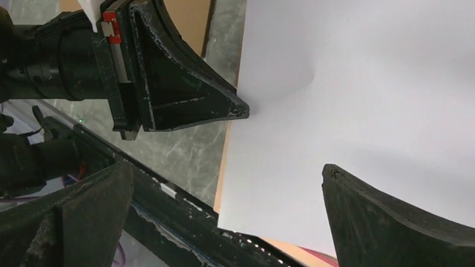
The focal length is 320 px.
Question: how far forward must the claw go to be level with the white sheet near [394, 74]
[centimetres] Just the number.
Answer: 11.5

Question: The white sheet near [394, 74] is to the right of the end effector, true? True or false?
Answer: True

